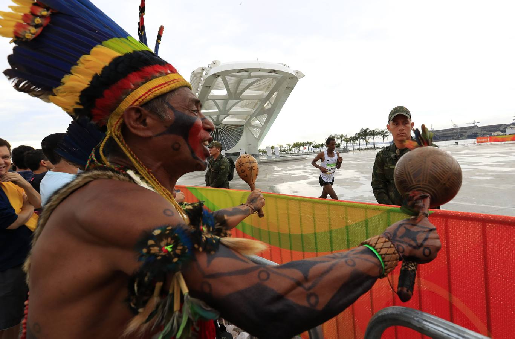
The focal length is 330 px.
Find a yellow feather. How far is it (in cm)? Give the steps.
Pixel: (70, 88)
Opposite edges: (53, 91), (87, 86)
Size in pixels = sqrt((87 - 53)**2 + (91 - 86)**2) = 34 px
True size ~ 8.0 cm
Depth = focal length * true size / size in pixels = 330 * 8.0 / 34 = 77.6 cm
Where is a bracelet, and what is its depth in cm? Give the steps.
Pixel: (384, 252)
Opposite edges: (373, 236), (393, 268)
Size in pixels = sqrt((393 - 373)**2 + (268 - 236)**2) = 38 px
True size ~ 6.8 cm
Depth = focal length * true size / size in pixels = 330 * 6.8 / 38 = 59.1 cm
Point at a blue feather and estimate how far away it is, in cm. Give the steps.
Pixel: (42, 58)
Opposite edges: (12, 48), (70, 68)
Size in pixels = sqrt((70 - 12)**2 + (68 - 48)**2) = 61 px
True size ~ 14.1 cm
Depth = focal length * true size / size in pixels = 330 * 14.1 / 61 = 76.3 cm
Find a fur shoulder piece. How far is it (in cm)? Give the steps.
Pixel: (64, 195)
Opposite edges: (23, 267), (109, 169)
Size in pixels = sqrt((109 - 23)**2 + (267 - 169)**2) = 130 px
True size ~ 27.9 cm
Depth = focal length * true size / size in pixels = 330 * 27.9 / 130 = 70.8 cm
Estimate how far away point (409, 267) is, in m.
0.610
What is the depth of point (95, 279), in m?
0.608
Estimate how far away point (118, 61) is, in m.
0.752
